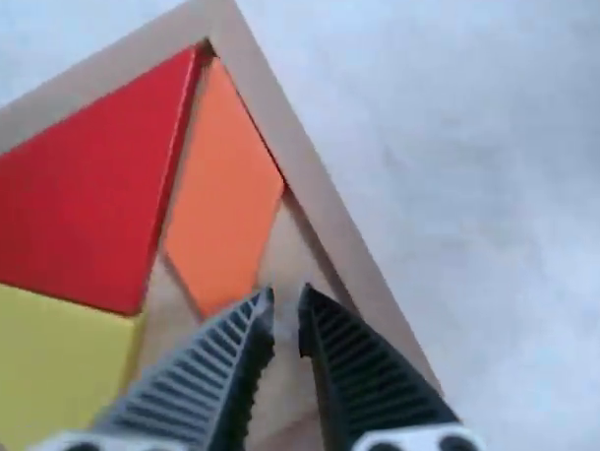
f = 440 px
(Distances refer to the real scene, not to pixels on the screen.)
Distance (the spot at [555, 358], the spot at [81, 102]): 5.6 inches.
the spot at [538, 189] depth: 4.7 inches.
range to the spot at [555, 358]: 5.0 inches.
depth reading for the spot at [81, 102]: 4.1 inches.
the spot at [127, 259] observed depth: 4.3 inches.
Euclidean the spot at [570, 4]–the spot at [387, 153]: 2.3 inches.
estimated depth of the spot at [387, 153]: 4.6 inches.
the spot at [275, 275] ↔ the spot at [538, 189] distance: 2.9 inches.
